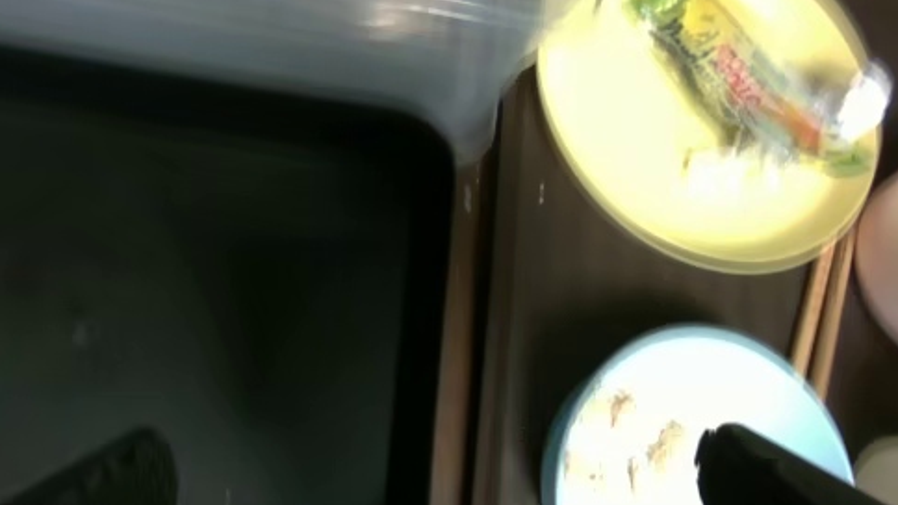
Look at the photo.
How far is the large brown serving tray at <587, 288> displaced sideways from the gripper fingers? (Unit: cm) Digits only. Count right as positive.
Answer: +7.0
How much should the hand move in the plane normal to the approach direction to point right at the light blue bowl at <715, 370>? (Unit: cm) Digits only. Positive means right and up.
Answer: (+12.5, -9.5)
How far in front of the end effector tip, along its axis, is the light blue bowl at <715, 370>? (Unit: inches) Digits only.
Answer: 5.7
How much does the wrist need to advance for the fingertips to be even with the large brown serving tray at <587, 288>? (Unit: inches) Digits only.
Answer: 6.6
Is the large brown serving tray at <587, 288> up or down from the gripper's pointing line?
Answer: down
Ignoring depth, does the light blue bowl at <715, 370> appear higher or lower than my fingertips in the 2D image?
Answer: higher
